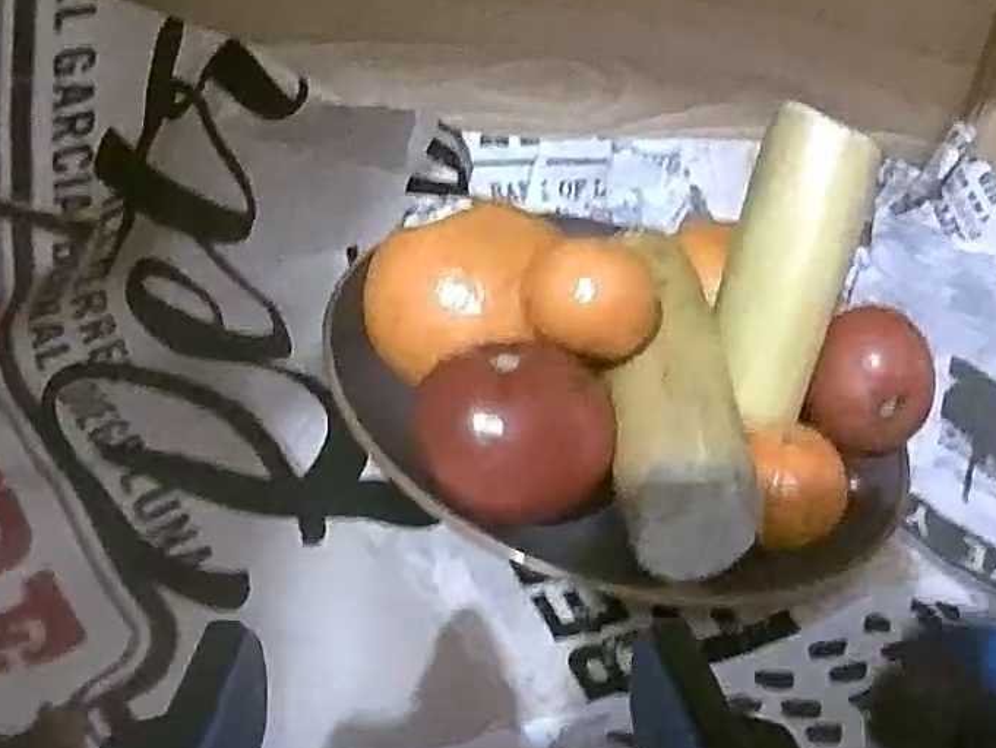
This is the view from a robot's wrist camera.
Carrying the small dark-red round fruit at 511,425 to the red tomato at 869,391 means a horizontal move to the right in the frame.
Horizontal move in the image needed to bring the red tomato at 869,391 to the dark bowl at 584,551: left.
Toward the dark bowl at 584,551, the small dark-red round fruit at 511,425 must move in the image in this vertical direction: down.
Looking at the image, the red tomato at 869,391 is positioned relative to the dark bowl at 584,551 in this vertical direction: up.
